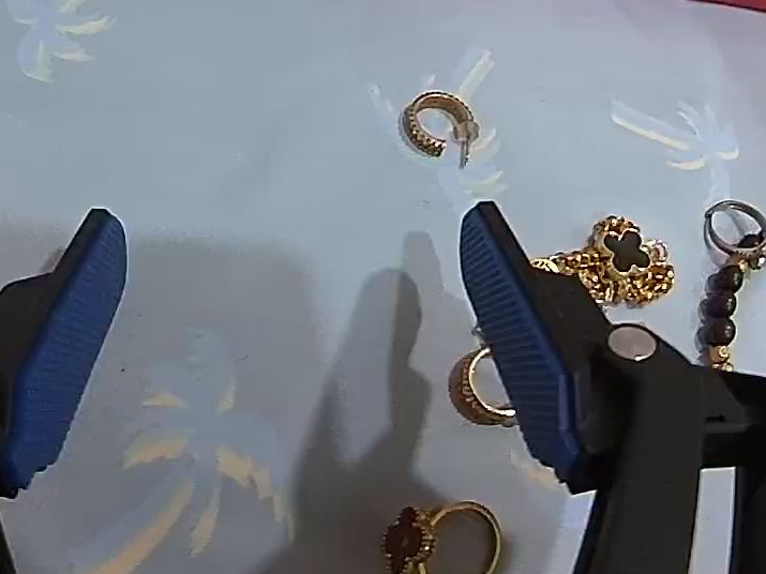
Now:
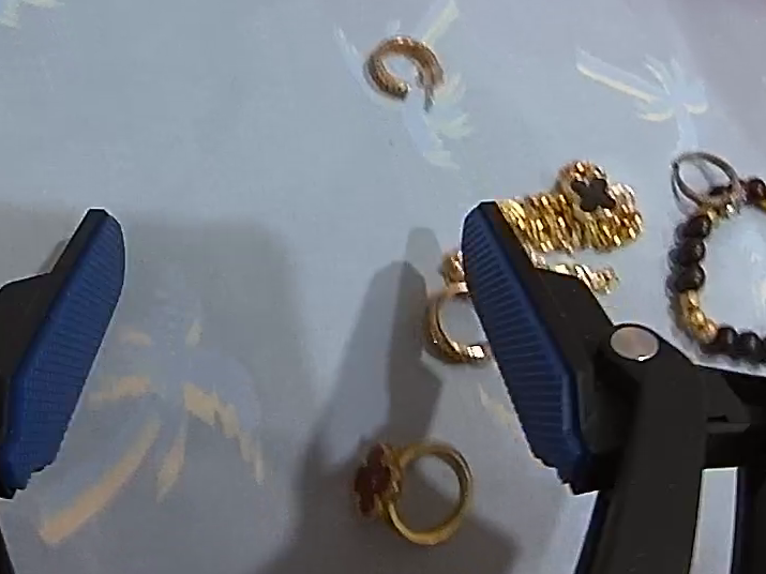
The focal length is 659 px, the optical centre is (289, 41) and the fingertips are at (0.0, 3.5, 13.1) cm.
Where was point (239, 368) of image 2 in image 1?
[270, 429]
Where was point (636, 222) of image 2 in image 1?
[669, 276]
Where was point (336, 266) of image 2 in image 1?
[367, 329]
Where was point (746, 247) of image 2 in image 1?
out of view
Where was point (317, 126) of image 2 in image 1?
[351, 186]
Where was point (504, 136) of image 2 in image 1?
[538, 192]
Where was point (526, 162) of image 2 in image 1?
[560, 218]
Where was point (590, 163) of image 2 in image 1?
[624, 219]
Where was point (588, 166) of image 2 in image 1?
[622, 222]
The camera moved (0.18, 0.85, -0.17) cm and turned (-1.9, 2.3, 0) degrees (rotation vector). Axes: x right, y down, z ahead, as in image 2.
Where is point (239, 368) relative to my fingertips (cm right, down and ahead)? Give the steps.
Match in image 1: (270, 429)
Lens distortion: too large to triangulate
Depth: about 11.3 cm
Right of the camera: about -0.9 cm
Down from the camera: about 6.2 cm
Offset = (right, down, depth) - fingertips = (-0.9, 6.2, 11.3) - (0.0, 3.5, 13.1) = (-0.9, 2.7, -1.8) cm
Between the fingers? no
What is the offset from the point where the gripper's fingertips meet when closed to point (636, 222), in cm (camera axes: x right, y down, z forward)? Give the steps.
Match in image 1: (669, 276)
Lens distortion: too large to triangulate
Depth: about 14.7 cm
Right of the camera: about 8.9 cm
Down from the camera: about 4.6 cm
Offset = (right, down, depth) - fingertips = (8.9, 4.6, 14.7) - (0.0, 3.5, 13.1) = (8.9, 1.1, 1.6) cm
Between the fingers? no
